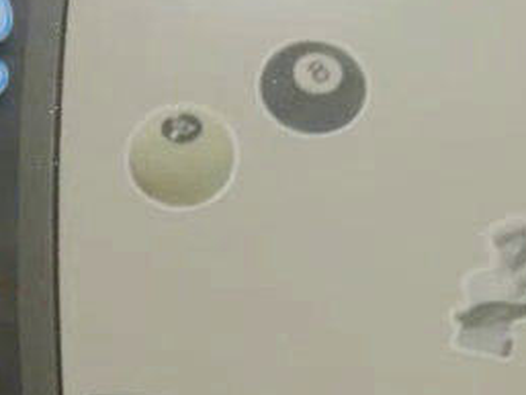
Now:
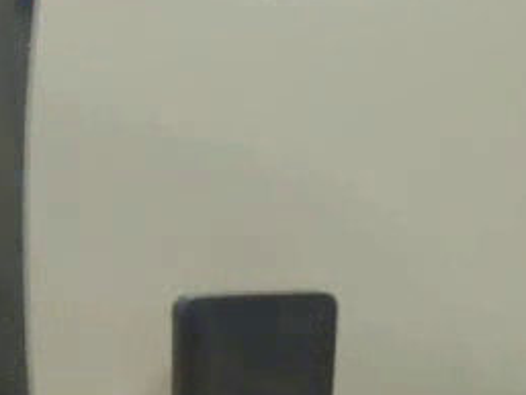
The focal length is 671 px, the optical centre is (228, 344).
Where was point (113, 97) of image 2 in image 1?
moved
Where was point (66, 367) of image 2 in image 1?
moved
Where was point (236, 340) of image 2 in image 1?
moved
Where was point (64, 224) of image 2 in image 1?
moved
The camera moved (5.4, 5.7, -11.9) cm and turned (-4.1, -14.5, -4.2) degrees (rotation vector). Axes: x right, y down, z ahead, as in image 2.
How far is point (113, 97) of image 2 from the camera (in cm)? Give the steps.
Same point in image 1: it moved, so can't triangulate
Depth ≈ 11.2 cm
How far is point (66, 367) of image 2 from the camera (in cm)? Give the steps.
Same point in image 1: it moved, so can't triangulate
Depth ≈ 12.0 cm
